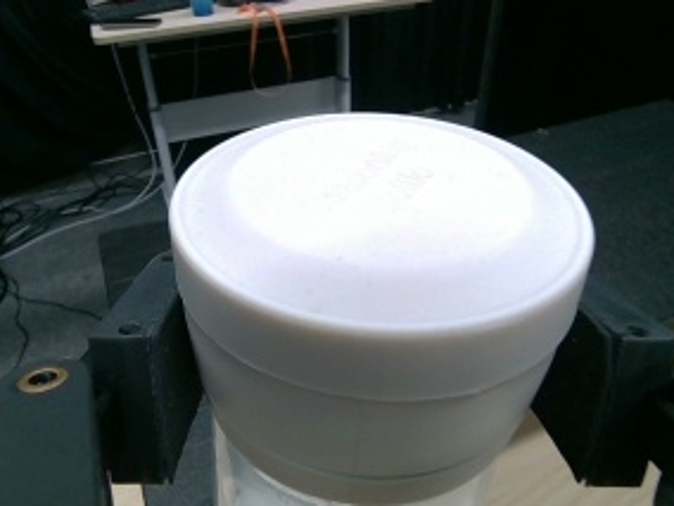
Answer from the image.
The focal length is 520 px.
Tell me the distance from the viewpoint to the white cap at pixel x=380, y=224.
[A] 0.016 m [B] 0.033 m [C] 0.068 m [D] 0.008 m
C
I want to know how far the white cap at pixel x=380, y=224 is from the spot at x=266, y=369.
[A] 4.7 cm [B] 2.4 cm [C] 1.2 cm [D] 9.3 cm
B
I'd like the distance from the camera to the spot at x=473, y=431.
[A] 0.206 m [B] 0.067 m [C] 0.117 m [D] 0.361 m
B
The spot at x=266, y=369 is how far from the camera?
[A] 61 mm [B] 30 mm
A
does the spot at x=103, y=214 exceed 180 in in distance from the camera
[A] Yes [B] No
B
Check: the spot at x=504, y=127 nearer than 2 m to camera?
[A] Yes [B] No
A
